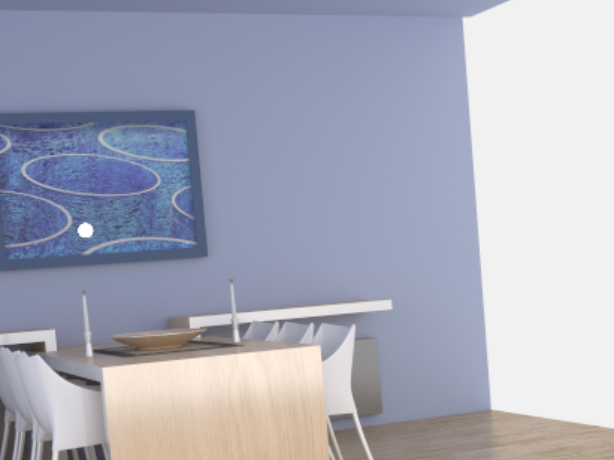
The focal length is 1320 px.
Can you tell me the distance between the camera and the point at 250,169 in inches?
338

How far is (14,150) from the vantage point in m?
8.05

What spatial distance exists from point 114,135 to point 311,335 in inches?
79.8

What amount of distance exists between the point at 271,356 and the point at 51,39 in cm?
301

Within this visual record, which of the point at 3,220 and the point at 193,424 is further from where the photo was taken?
the point at 3,220

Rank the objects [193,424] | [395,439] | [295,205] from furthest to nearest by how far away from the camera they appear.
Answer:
[295,205]
[395,439]
[193,424]

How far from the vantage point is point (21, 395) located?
6.54 metres

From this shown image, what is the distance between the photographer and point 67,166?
26.7 feet

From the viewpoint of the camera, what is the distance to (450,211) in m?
9.05

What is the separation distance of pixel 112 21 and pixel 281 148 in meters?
1.27

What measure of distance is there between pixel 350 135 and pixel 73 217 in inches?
73.9

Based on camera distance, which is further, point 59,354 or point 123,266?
point 123,266

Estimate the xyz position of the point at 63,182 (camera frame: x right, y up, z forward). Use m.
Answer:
(-1.42, 0.26, 8.13)

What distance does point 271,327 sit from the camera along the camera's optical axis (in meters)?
7.81

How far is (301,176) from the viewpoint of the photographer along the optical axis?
8704mm

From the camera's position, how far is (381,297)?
29.0ft

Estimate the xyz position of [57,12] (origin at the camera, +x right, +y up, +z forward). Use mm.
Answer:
(-1449, 1265, 8248)

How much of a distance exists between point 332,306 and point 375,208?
93 cm

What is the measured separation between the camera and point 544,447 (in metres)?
7.11

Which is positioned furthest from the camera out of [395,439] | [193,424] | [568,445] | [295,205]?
[295,205]

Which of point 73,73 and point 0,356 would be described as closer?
point 0,356

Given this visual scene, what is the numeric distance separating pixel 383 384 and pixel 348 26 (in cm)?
236

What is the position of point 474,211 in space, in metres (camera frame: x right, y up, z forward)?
(1.15, 0.13, 9.11)
